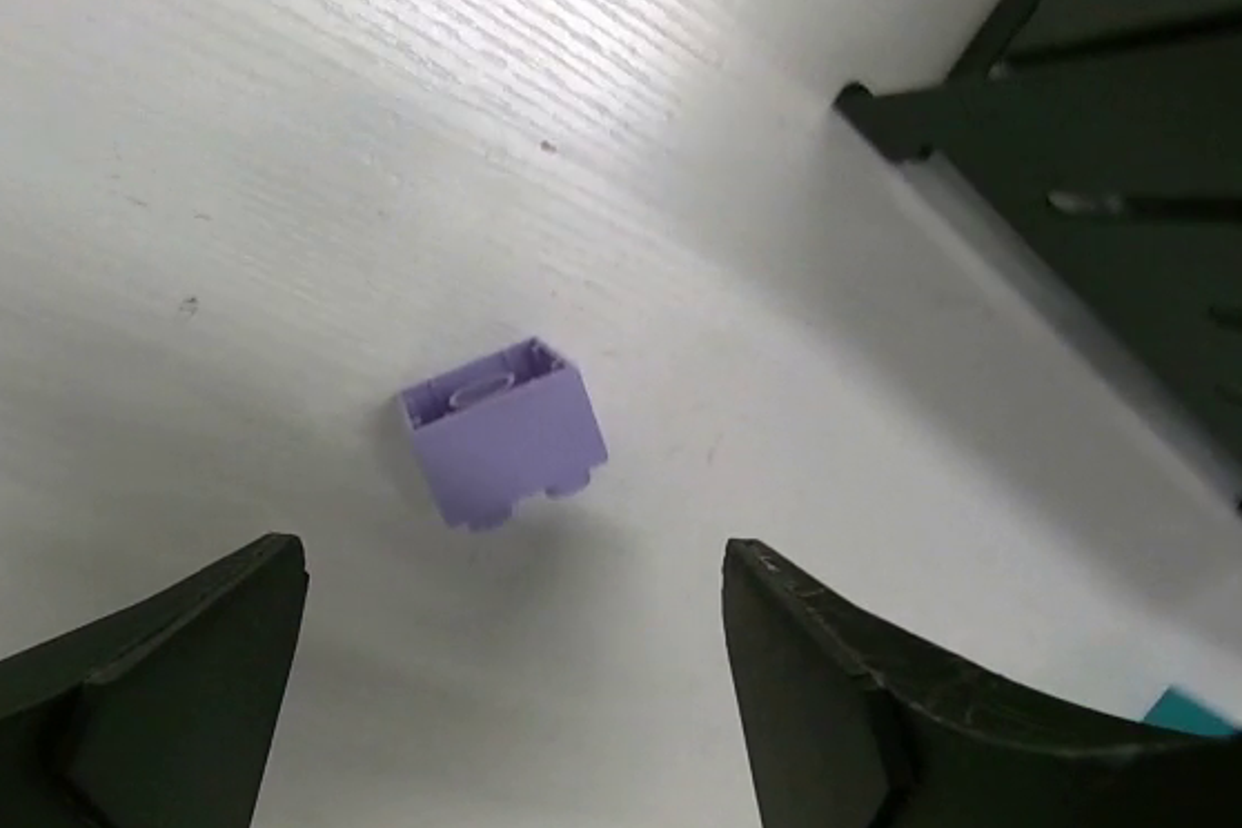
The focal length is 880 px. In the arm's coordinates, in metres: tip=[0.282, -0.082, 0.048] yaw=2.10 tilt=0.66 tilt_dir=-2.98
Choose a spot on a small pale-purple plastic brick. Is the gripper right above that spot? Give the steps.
Small pale-purple plastic brick: pixel (504, 432)
Going straight down, the gripper lands at: (496, 535)
Error right in the picture ≈ 0.001 m
Error up in the picture ≈ 0.019 m
Picture right, in the arm's axes = (cos(yaw), sin(yaw)) = (cos(2.10), sin(2.10)) = (-0.505, 0.863)
Picture up, in the arm's axes = (-sin(yaw), cos(yaw)) = (-0.863, -0.505)
Move = error right × picture right + error up × picture up = 0.001 × (-0.505, 0.863) + 0.019 × (-0.863, -0.505) = (-0.017, -0.009) m
Target = tip + move = (0.282, -0.082) + (-0.017, -0.009) = (0.265, -0.091) m
Length of the move = √((-0.017)² + (-0.009)²) = 0.019 m
Lined up (within 0.02 m)? 0.019 < 0.02, so yes
